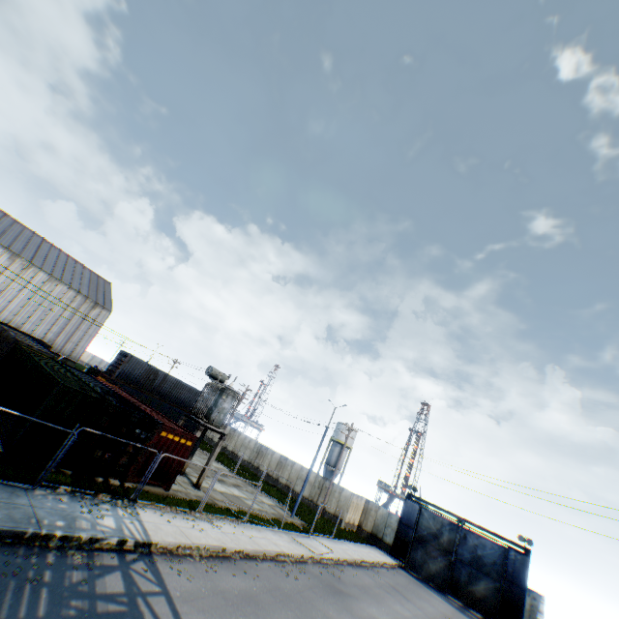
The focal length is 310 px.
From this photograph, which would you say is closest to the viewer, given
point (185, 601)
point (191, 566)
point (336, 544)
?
point (185, 601)

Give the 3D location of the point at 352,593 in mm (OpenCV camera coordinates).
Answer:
(2260, 14904, 16250)

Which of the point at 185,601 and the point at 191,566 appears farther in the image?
the point at 191,566

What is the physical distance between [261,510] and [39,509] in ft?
55.9

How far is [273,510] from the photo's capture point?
25156 mm

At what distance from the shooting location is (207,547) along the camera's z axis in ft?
41.8

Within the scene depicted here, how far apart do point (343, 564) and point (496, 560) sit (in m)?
16.8

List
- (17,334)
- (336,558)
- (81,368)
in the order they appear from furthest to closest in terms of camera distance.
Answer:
(81,368), (17,334), (336,558)

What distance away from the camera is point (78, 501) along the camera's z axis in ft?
36.6

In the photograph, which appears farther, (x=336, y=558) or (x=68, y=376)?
(x=336, y=558)

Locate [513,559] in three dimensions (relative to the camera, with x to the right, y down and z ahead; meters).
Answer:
(17.78, 21.84, 27.03)

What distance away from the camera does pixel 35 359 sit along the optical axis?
16891mm

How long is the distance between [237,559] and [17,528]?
8614mm

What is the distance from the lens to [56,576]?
24.7 feet

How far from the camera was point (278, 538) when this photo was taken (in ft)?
60.6

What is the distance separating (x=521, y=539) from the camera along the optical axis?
2766 centimetres

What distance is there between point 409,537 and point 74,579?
3313 cm

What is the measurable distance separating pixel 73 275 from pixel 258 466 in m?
44.4

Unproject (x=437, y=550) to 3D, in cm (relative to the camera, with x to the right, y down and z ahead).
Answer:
(1241, 2337, 2997)

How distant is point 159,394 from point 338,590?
91.1 feet

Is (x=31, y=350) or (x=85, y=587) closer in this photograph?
(x=85, y=587)

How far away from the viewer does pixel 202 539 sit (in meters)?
13.2

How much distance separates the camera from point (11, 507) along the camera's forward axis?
351 inches
